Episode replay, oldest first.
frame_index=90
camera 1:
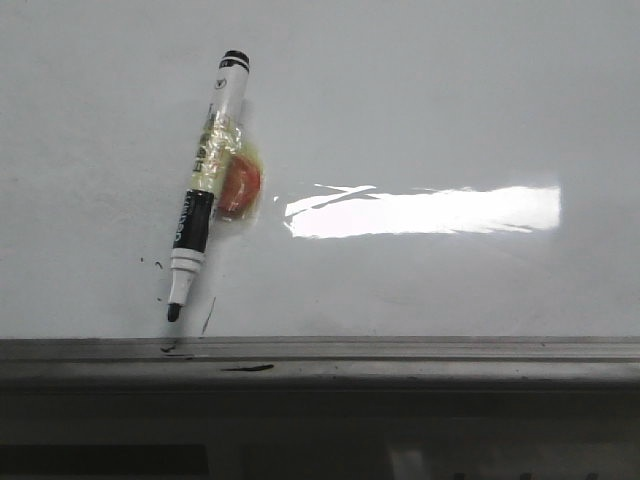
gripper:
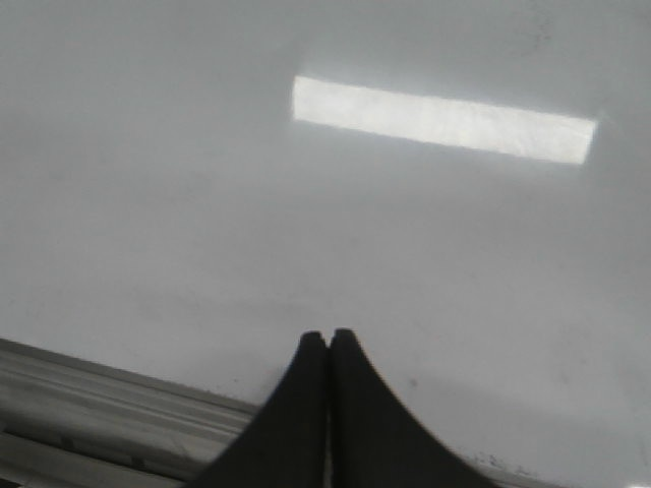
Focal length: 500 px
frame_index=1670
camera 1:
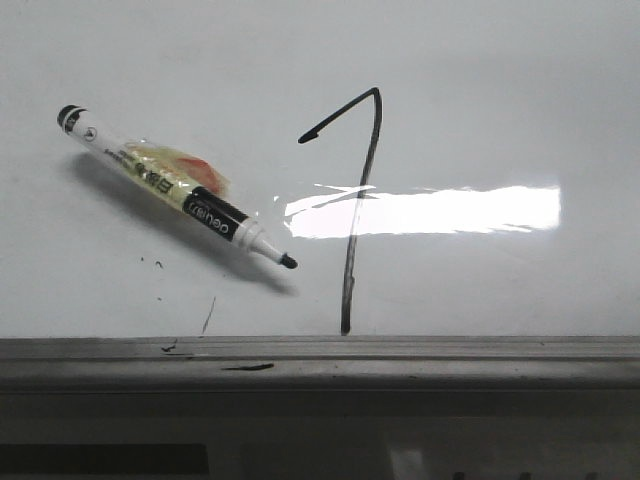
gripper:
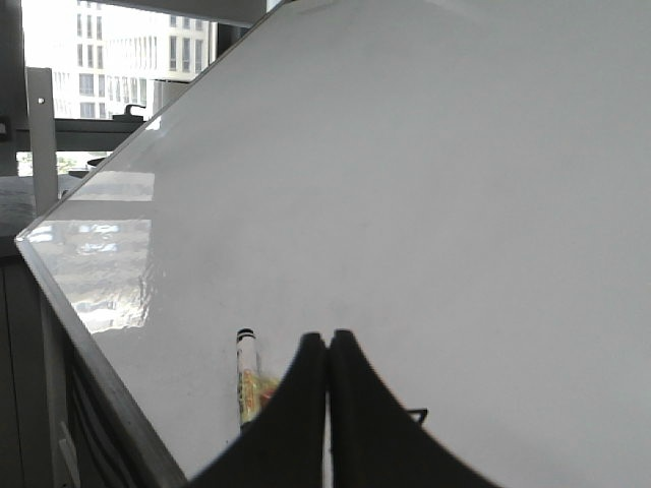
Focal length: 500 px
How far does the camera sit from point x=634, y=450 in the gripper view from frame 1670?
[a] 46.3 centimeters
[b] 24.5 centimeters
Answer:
[b]
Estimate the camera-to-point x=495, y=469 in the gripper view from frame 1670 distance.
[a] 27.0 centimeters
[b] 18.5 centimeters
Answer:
[a]
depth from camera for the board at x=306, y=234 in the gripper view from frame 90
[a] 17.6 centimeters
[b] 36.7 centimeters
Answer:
[a]
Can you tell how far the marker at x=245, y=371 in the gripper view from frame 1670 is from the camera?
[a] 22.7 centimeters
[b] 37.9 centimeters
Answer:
[b]
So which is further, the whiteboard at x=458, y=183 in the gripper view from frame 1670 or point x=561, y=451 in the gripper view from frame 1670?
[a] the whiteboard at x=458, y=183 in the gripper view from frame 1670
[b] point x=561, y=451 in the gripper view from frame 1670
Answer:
[a]
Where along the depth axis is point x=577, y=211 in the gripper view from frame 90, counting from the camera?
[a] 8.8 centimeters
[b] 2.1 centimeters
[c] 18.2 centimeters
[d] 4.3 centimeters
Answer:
[c]
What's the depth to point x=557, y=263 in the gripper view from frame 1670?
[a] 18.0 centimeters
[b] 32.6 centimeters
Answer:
[b]
